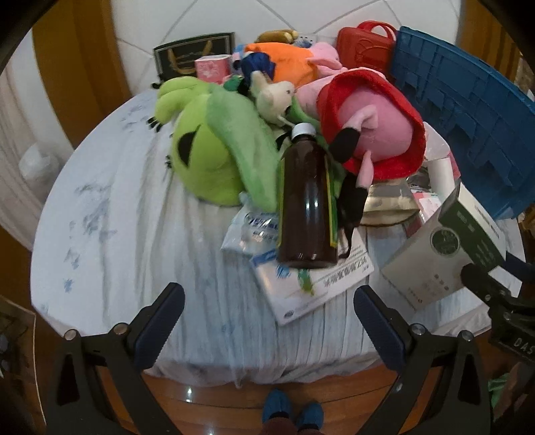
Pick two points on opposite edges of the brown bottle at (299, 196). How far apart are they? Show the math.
True span ≈ 4.0 cm
Endpoints: (280, 196), (332, 196)
Apparent span = 332 - 280 = 52 px
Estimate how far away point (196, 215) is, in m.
0.255
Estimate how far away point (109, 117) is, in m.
0.476
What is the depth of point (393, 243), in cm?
23.6
